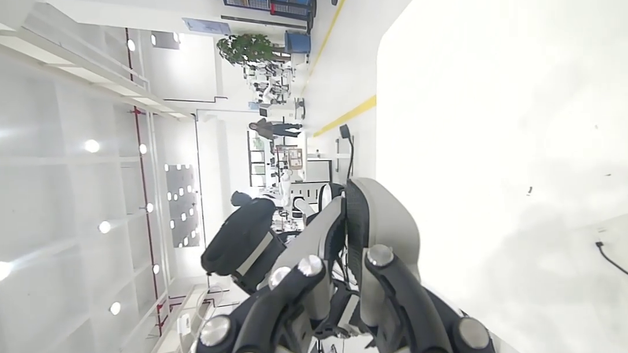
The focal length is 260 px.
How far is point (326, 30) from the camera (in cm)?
394.4
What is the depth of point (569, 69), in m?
0.265
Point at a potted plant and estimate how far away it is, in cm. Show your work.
Pixel: (235, 48)
Endpoints: (219, 51), (272, 45)
Size in pixels = √((272 - 219)² + (51 - 45)²) = 53 px
True size ≈ 103.0 cm
Distance = focal length · true size / size in pixels = 260 · 103.0 / 53 = 505.3 cm
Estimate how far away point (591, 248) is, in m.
0.253
